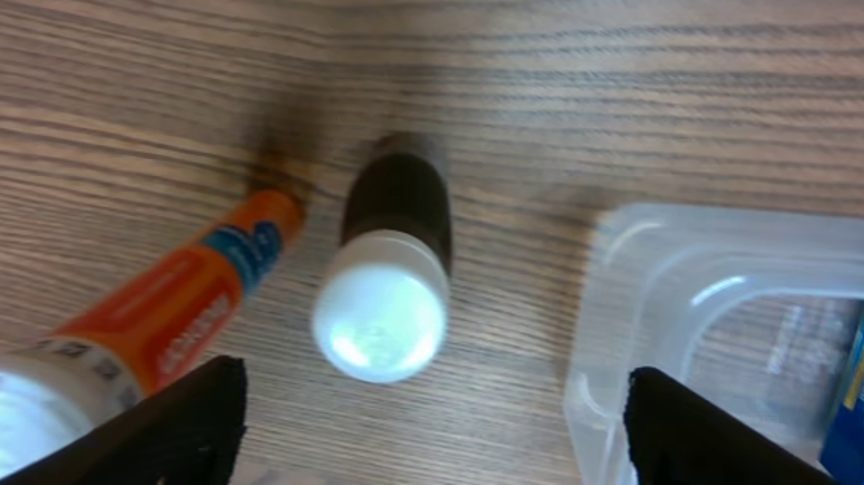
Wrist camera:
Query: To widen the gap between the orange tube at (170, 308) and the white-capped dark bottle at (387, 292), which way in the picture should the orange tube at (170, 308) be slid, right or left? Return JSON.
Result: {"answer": "left"}
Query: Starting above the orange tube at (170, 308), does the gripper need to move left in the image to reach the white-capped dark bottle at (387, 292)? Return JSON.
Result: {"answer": "no"}
